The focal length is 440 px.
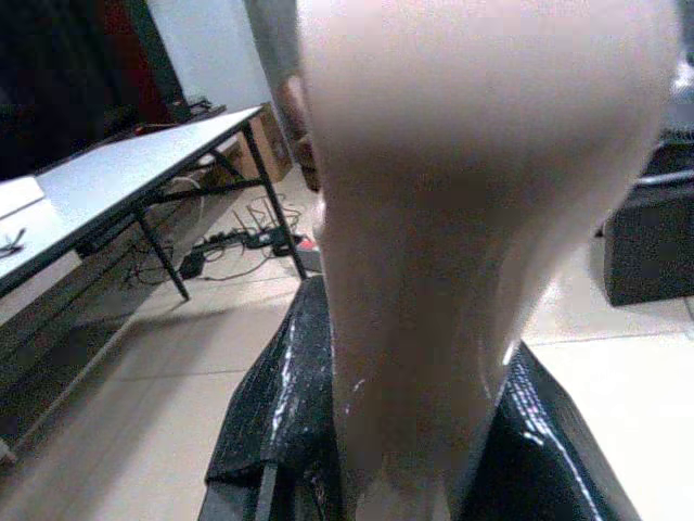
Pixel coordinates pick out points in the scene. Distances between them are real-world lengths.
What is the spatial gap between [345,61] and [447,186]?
0.022 metres

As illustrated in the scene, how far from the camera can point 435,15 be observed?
0.048 meters

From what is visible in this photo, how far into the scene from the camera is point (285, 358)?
0.067 metres

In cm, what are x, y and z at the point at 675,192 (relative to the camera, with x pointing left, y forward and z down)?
(-71.8, 96.8, -15.1)

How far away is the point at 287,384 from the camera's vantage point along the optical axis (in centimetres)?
6.2

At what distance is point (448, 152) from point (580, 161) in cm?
2.2

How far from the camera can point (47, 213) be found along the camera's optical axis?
85.2cm

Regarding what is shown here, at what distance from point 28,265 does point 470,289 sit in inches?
29.44

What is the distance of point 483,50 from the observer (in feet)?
0.162

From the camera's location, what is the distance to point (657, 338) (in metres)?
1.000

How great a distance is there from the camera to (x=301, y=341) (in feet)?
0.223

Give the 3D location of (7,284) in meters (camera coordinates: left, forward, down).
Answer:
(0.472, 0.602, 0.033)

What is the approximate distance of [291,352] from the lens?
0.068m

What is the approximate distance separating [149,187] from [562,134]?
0.913 metres

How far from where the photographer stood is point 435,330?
6.3cm

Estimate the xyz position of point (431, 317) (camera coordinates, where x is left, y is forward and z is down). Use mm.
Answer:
(-11, 62, 8)

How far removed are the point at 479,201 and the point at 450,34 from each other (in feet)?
0.061
